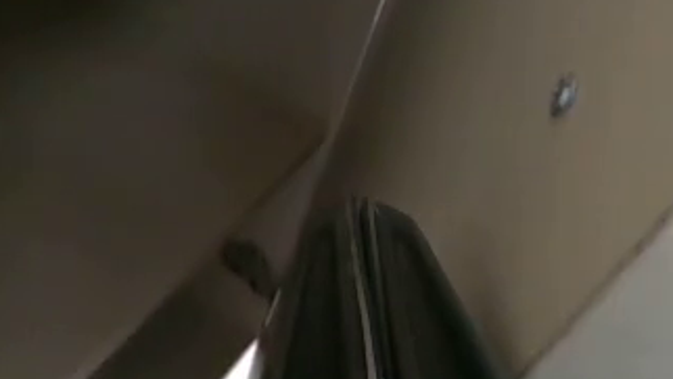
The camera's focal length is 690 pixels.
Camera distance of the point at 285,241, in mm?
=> 620 mm.
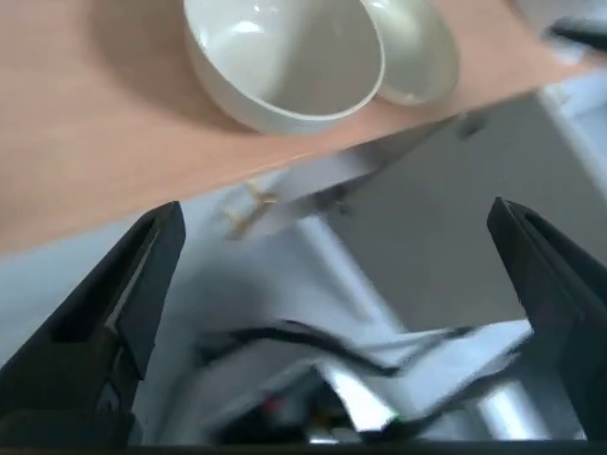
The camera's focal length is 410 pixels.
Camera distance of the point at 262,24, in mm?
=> 328 mm.
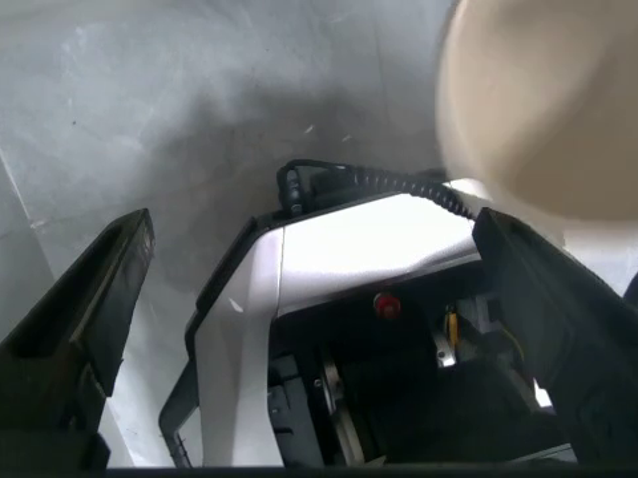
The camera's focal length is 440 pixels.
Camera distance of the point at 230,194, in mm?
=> 643 mm.
